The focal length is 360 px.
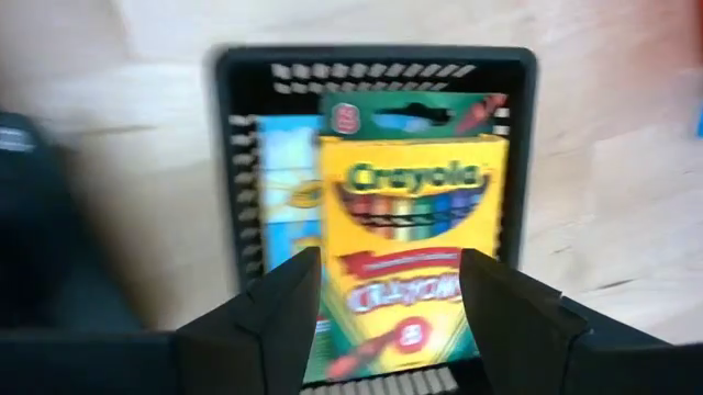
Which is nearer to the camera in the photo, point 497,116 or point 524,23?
point 497,116

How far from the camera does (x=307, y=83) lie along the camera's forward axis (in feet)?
0.399

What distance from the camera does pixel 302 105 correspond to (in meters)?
0.127

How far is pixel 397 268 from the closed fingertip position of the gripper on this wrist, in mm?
31

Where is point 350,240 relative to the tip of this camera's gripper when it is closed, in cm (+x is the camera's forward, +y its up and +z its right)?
(2.4, 0.4, -1.1)

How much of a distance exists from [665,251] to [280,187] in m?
0.268

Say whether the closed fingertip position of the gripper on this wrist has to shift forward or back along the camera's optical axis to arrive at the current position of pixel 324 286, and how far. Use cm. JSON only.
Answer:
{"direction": "forward", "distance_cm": 2.8}

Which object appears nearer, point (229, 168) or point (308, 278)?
point (308, 278)

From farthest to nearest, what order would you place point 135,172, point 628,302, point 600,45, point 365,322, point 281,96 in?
1. point 628,302
2. point 600,45
3. point 135,172
4. point 365,322
5. point 281,96

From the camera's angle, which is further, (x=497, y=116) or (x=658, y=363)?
(x=497, y=116)

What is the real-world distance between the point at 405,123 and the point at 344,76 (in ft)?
0.094

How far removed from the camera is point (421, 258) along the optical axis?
0.459 feet

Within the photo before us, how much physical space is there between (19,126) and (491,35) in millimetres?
211

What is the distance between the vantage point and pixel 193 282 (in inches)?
7.13

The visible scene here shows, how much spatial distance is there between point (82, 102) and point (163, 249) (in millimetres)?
74

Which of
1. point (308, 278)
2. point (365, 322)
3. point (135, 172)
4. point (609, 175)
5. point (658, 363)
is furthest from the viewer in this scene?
point (609, 175)

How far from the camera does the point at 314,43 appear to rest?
0.542 ft

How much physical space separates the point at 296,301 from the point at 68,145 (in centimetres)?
14.7

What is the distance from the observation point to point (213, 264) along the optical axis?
0.181m

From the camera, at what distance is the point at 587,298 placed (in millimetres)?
239

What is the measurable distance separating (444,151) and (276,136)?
2.42 inches

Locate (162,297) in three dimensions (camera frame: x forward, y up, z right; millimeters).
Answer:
(181, -50, -99)

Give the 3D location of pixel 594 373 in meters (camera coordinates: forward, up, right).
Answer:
(0.054, -0.027, 0.037)

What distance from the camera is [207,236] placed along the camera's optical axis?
0.177m

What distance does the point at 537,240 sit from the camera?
0.219 m

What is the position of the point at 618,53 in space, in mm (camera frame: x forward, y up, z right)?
(197, 83, 148)

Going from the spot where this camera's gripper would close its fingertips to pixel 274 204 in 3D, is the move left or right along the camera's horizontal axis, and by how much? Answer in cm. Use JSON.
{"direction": "left", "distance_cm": 4.0}
